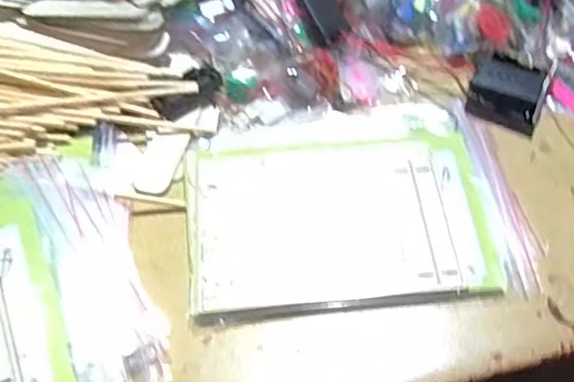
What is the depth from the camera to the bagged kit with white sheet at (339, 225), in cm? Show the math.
Edge pixels: (190, 277), (533, 243)
Actual size parallel to the image plane: about 25.8 cm
Apparent size = sqrt((533 - 190)^2 + (277 - 243)^2) = 345 px
Focal length: about 570 px
Distance = focal length * actual size / apparent size = 570 * 25.8 / 345 = 42.6 cm
